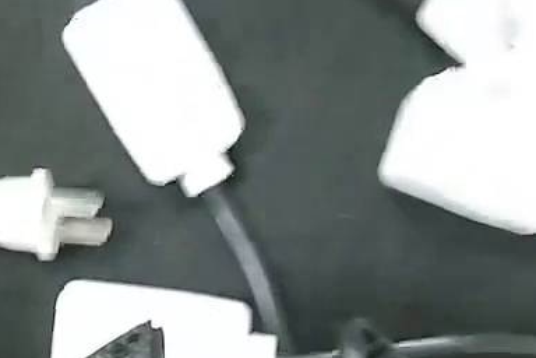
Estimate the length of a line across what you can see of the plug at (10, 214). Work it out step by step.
True size ≈ 2.0 cm
Edges: (4, 248), (19, 176)
Apparent size = sqrt((19 - 4)^2 + (248 - 176)^2) = 74 px
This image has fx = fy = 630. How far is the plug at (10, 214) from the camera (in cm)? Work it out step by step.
Depth = focal length * true size / apparent size = 630 * 2.0 / 74 = 17.0 cm
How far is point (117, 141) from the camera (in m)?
0.186
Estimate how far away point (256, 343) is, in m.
0.166
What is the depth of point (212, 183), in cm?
17.6
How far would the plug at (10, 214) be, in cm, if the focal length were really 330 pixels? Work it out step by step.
Depth = focal length * true size / apparent size = 330 * 2.0 / 74 = 8.9 cm
